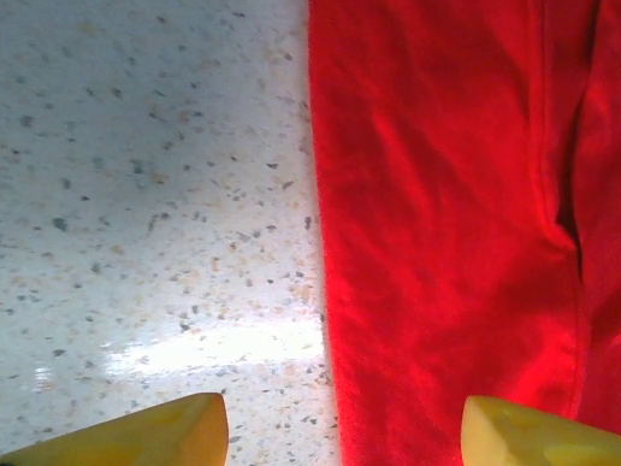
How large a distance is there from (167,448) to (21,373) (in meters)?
0.101

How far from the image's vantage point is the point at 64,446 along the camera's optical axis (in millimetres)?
70

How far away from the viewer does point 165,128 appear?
0.139 meters

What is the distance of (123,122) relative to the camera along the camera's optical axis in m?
0.136

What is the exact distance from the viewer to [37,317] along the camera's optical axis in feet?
0.465

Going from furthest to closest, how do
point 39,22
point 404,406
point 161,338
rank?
point 404,406 → point 161,338 → point 39,22

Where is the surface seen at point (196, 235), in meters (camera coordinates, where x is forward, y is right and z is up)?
(0.148, -0.035, -0.001)

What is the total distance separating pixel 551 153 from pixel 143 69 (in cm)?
13.8

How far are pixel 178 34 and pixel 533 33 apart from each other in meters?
0.112

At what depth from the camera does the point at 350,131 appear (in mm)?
148

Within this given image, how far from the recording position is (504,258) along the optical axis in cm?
17.1

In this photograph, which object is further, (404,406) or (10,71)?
(404,406)

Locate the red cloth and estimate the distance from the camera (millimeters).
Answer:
[471, 201], 163 millimeters

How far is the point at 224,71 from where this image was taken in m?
0.139

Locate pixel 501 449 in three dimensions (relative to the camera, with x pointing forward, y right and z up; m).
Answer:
(0.069, 0.029, -0.033)

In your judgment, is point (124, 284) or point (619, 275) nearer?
point (124, 284)

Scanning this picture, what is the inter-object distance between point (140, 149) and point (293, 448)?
119mm

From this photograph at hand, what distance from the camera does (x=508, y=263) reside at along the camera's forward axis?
171 mm
